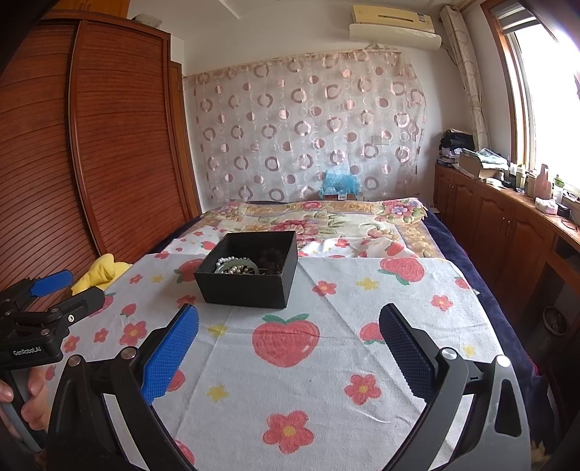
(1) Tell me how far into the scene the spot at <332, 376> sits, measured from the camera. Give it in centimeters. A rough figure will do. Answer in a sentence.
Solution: Seen from the camera, the spot at <332, 376> lies at a depth of 19 centimeters.
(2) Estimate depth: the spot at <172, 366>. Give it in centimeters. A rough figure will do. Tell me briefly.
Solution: The depth of the spot at <172, 366> is 7 centimeters.
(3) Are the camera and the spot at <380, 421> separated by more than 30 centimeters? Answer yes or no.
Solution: no
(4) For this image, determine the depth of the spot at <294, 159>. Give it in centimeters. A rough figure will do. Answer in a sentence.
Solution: Seen from the camera, the spot at <294, 159> lies at a depth of 202 centimeters.
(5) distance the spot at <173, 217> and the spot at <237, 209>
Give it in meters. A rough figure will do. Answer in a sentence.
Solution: The segment joining the spot at <173, 217> and the spot at <237, 209> has a length of 0.44 meters.
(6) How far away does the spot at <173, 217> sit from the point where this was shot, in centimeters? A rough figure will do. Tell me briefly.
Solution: The spot at <173, 217> is at a depth of 125 centimeters.
